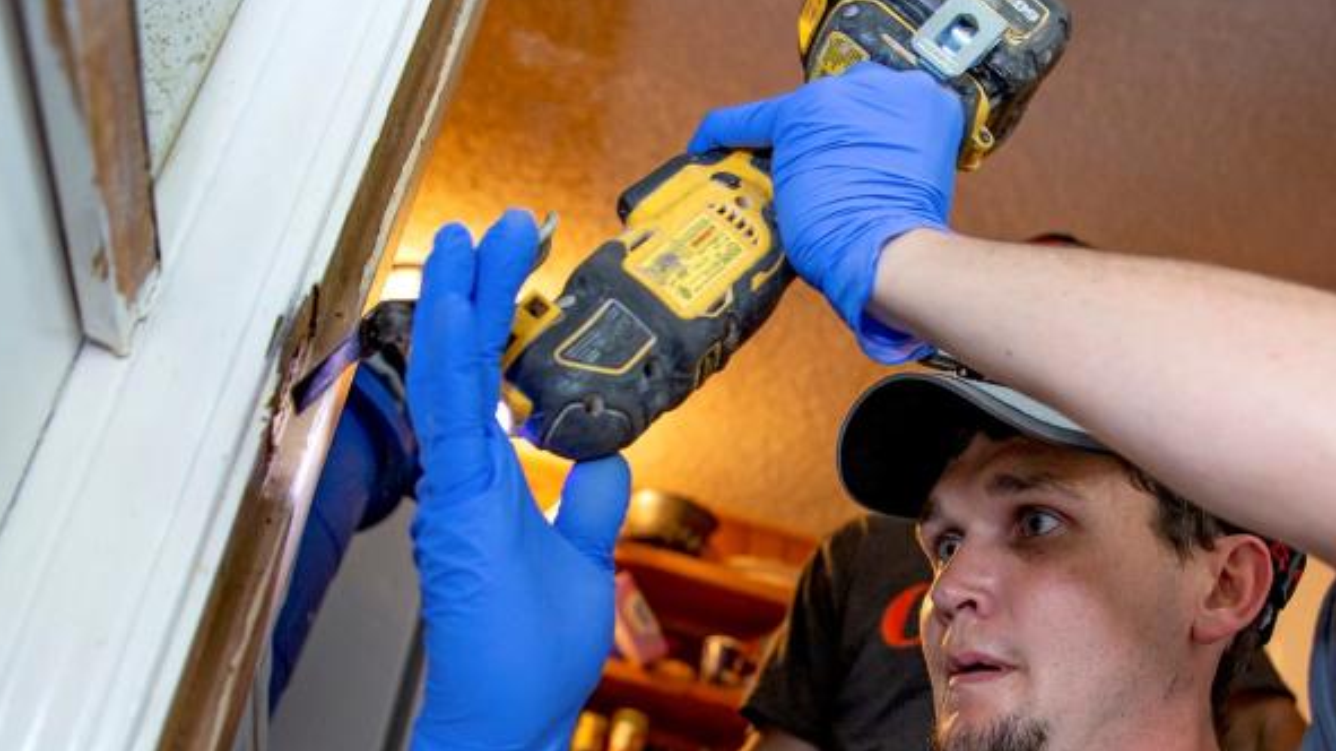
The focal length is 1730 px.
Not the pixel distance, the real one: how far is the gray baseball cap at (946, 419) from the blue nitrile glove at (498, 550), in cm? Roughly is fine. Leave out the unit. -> 34
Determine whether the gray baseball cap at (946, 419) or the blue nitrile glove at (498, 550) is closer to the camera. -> blue nitrile glove
